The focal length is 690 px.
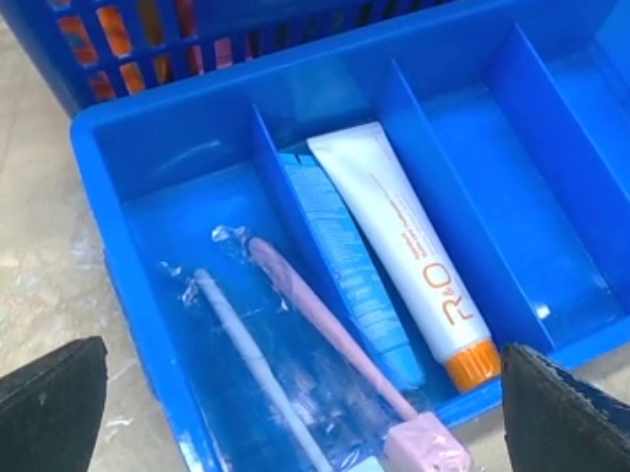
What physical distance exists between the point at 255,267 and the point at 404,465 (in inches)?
6.38

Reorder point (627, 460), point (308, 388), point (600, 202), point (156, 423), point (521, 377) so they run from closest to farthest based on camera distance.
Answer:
1. point (627, 460)
2. point (521, 377)
3. point (308, 388)
4. point (156, 423)
5. point (600, 202)

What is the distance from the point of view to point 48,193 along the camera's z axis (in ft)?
1.308

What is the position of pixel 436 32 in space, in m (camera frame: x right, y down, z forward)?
(0.066, -0.110, 0.373)

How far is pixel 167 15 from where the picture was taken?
306mm

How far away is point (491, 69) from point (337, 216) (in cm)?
14.7

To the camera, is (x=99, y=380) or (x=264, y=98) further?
(x=264, y=98)

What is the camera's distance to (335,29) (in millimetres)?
367

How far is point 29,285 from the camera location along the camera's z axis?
0.376 m

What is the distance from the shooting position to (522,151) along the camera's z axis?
432mm

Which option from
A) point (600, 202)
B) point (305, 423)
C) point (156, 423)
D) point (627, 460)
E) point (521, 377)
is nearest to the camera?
point (627, 460)

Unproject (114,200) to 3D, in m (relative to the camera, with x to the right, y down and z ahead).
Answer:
(-0.089, -0.016, 0.309)

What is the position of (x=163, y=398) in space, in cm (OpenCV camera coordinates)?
(-6.0, 6.5, 27.5)

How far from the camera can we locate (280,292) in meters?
0.359

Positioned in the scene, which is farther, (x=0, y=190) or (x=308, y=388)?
(x=0, y=190)

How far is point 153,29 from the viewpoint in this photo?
0.314 metres

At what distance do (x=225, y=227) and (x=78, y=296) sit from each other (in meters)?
0.087

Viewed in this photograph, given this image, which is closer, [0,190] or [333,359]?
[333,359]

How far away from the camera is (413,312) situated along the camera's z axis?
0.363 metres

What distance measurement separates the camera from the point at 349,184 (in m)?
0.394

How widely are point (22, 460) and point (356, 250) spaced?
27.6cm

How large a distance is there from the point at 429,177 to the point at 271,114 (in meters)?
0.093

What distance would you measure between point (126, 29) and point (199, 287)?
0.434 ft
